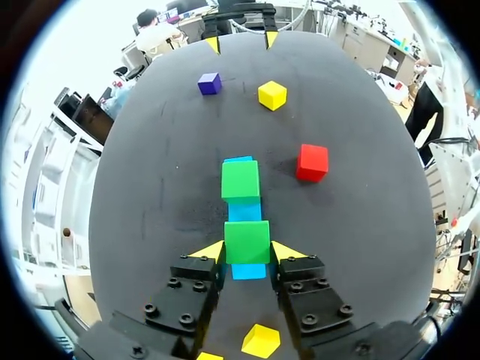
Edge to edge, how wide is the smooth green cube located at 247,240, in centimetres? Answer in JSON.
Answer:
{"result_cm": 3.2}
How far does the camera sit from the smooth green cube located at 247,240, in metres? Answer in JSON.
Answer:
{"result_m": 0.102}
